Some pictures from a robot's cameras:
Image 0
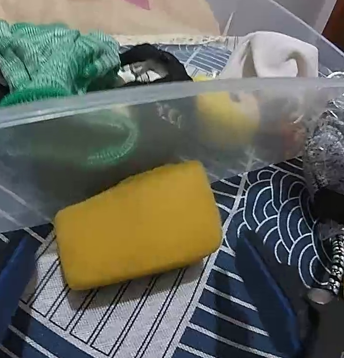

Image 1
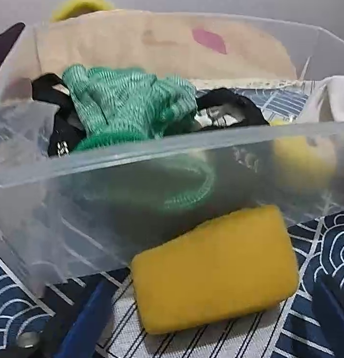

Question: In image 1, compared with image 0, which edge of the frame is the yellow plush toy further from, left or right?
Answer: Left.

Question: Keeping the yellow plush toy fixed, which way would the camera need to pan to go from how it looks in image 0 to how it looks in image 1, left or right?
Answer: Left.

